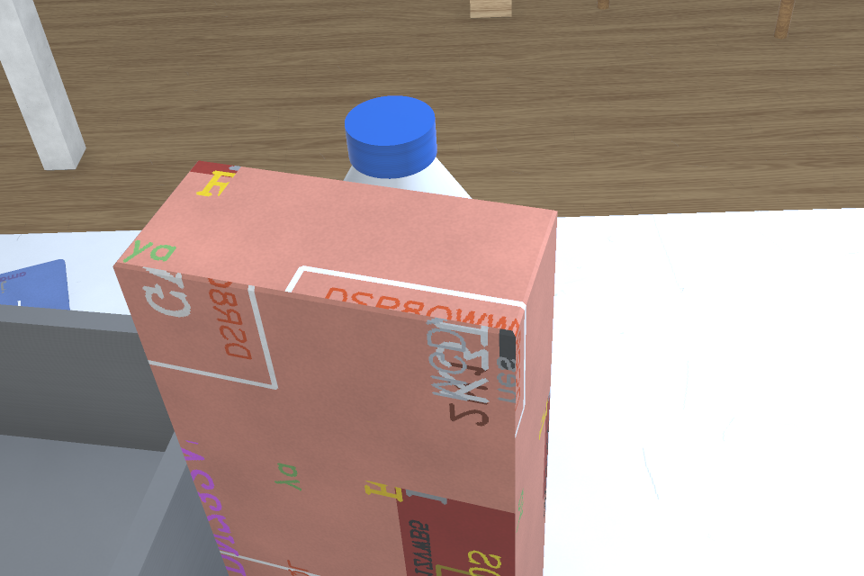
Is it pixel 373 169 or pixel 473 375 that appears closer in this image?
pixel 473 375

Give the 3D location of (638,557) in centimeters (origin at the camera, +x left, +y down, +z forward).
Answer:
(-7.7, 10.0, 35.8)

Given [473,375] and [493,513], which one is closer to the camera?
[473,375]

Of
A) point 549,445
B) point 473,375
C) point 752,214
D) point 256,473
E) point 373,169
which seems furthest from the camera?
point 752,214

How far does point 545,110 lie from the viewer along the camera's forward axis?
1823 mm

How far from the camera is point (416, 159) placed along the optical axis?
1.028 feet

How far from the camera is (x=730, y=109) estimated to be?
1789 millimetres

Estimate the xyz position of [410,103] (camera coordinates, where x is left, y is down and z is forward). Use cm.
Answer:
(0.7, -6.2, 32.4)

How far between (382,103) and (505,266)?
13.4 cm

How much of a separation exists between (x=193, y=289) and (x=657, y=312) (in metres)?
0.287

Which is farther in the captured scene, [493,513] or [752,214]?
[752,214]

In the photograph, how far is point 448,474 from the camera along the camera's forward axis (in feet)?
0.764

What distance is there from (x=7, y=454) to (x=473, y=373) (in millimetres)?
282

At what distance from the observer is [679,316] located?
1.475 feet

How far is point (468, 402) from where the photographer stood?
21.2 cm

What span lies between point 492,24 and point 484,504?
1.951m

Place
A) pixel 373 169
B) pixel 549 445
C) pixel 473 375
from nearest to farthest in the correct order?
pixel 473 375, pixel 373 169, pixel 549 445

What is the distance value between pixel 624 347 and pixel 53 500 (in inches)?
9.91

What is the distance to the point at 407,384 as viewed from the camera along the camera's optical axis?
0.214m

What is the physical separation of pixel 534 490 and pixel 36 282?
32.9 centimetres

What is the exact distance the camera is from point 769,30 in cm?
199.7

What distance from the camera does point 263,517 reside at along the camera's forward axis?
27.4 centimetres

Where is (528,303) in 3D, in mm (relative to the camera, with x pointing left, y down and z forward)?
(-20, 3, 203)
